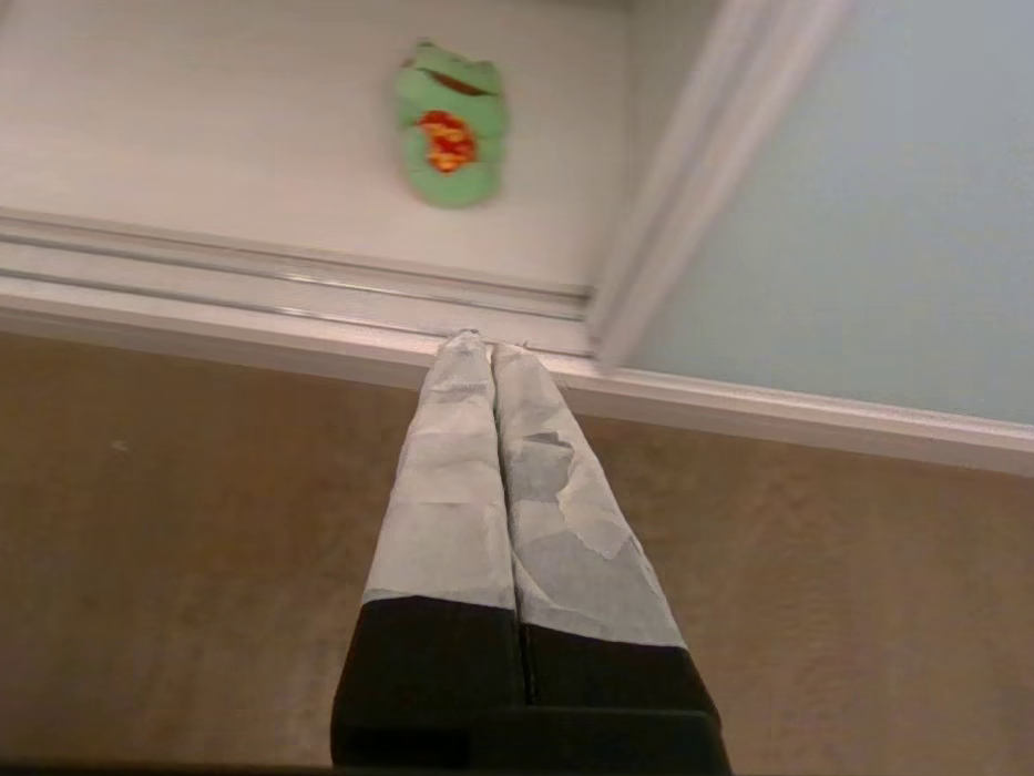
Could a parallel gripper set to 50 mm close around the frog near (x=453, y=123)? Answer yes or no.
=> no
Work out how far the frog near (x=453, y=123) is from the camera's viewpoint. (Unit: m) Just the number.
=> 0.719
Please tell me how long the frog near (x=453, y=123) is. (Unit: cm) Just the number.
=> 16.6
